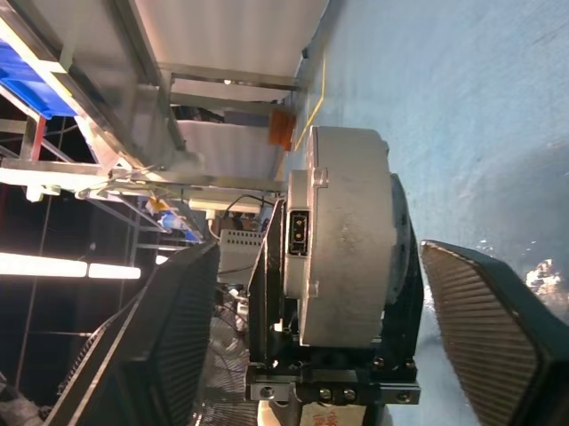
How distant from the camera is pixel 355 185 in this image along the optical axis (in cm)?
9.2

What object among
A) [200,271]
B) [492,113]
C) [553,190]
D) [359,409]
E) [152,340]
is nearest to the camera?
[152,340]

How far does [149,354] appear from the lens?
0.198 ft

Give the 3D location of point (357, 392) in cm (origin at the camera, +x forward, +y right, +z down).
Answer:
(11.0, 2.4, 5.6)

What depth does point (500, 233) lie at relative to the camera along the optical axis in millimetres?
186

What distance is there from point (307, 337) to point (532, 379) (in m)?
0.050

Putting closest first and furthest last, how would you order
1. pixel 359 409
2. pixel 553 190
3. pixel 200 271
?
pixel 200 271 < pixel 359 409 < pixel 553 190

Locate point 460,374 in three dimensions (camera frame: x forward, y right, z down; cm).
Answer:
(8.3, 4.2, 3.8)

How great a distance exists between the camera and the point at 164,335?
0.207 ft

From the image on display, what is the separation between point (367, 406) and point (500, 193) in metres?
0.142

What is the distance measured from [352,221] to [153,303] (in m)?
0.050

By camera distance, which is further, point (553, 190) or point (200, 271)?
point (553, 190)

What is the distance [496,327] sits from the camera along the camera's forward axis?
0.070m

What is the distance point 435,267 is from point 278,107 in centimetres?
100.2

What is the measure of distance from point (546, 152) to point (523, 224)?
0.117ft

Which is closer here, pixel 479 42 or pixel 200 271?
pixel 200 271

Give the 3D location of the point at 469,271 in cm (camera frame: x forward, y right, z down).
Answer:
(7.9, 4.3, 1.3)

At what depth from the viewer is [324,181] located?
3.62 inches

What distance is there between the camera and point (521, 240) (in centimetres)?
17.1

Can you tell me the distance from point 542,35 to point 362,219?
172 millimetres

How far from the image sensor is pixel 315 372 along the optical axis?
0.369 feet

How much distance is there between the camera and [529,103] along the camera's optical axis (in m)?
0.180

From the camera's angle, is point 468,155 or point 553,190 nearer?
point 553,190
